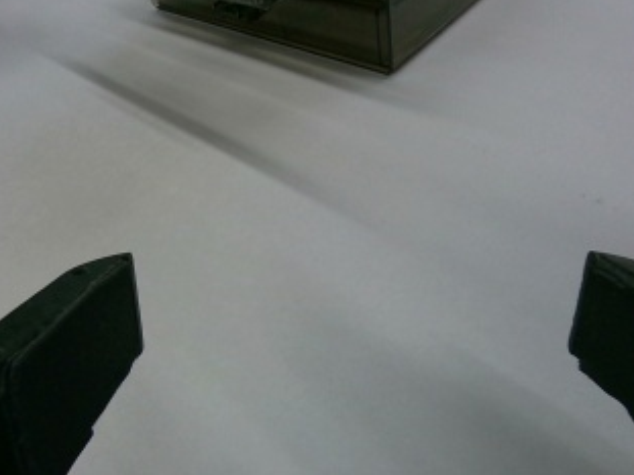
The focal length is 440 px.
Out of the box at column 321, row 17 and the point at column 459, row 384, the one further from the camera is the box at column 321, row 17.
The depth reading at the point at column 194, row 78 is 27 cm.
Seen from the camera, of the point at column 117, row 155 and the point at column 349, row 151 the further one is the point at column 117, row 155.
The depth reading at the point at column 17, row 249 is 20 cm.
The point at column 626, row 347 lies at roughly 8 cm from the camera.
